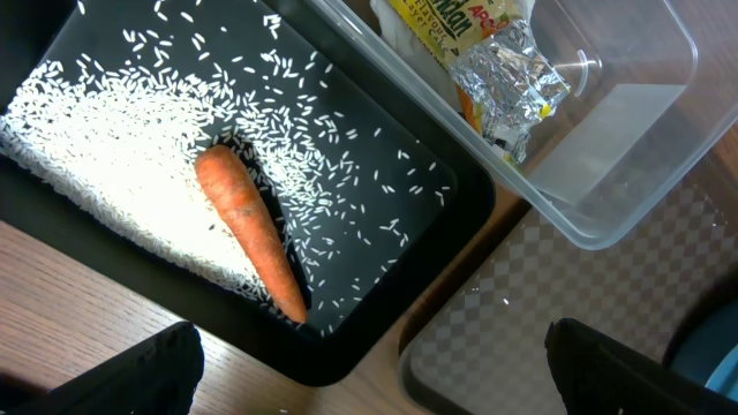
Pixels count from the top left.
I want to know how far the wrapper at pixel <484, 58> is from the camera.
22.1 cm
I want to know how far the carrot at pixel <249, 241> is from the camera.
23.6 cm
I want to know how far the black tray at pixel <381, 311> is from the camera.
27.1 cm
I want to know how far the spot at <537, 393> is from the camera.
34.0 cm
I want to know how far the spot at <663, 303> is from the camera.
33.3 cm
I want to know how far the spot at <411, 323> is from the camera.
30.1 cm
